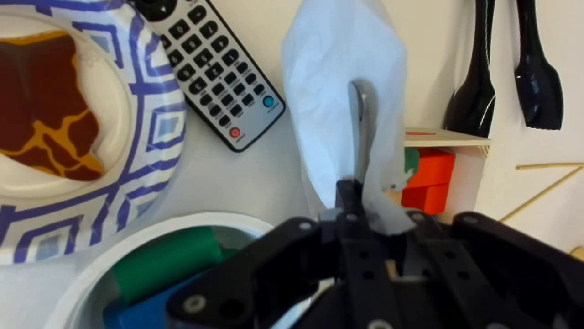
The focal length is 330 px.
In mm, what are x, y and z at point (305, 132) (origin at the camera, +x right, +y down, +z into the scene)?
(6, -17, 174)

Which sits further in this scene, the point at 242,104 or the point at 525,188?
the point at 525,188

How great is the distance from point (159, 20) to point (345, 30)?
11.2cm

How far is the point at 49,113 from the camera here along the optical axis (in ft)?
0.612

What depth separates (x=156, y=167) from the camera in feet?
0.653

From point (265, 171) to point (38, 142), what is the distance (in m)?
0.144

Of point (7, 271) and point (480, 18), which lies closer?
point (7, 271)

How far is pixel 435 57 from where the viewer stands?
0.326m

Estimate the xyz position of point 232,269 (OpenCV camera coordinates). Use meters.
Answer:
(-0.018, 0.029, 0.095)

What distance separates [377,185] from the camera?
0.141 meters

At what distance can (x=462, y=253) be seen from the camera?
9.5 cm

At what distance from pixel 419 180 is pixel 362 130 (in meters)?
0.184

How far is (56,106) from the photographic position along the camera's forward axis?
18.7 centimetres

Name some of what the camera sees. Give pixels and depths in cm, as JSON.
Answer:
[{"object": "white napkin", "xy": [315, 87], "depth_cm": 16.5}, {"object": "spoon", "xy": [362, 119], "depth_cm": 15.1}, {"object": "patterned paper plate", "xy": [157, 96], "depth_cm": 19.4}, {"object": "green block", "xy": [164, 267], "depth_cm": 21.4}]

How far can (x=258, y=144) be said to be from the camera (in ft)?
0.832

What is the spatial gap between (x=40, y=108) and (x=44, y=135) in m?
0.015

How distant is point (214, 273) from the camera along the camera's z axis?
93mm

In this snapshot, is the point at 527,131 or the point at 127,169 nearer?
the point at 127,169
